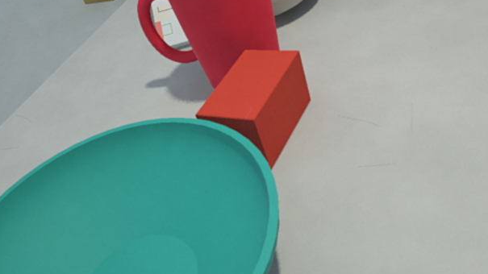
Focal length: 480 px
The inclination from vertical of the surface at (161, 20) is 50 degrees.
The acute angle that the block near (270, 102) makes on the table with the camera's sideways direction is 63 degrees.
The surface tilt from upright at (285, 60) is 90 degrees.
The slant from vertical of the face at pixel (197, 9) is 4 degrees.
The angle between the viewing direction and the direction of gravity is 52 degrees.
